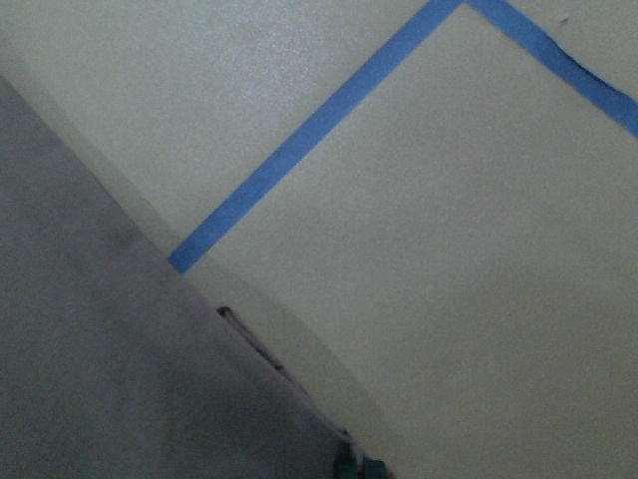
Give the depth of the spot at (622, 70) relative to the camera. About 16.1 centimetres.
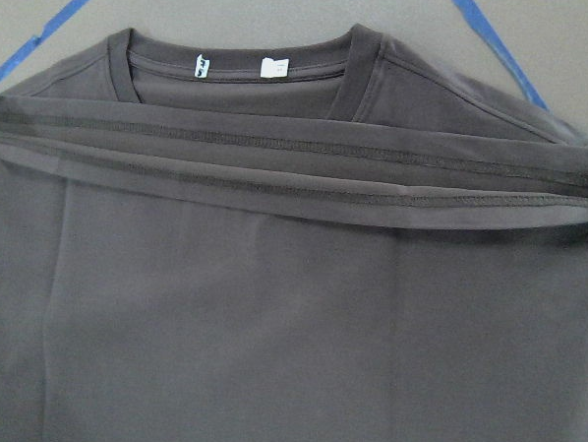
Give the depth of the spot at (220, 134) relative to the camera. About 31.0 centimetres.
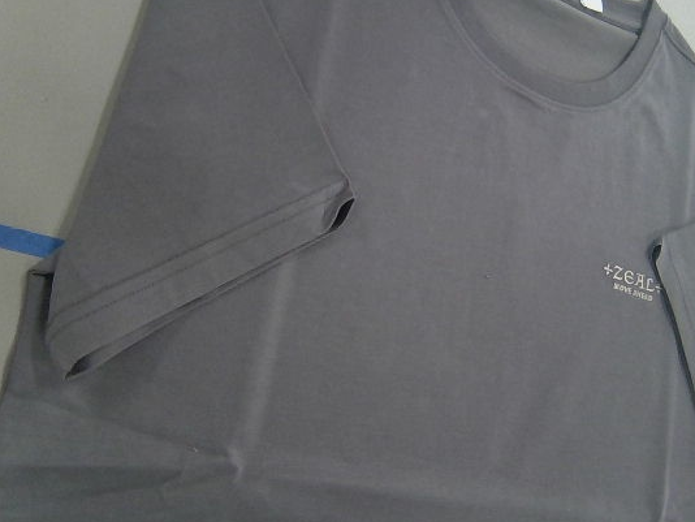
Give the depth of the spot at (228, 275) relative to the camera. About 30.3 centimetres.
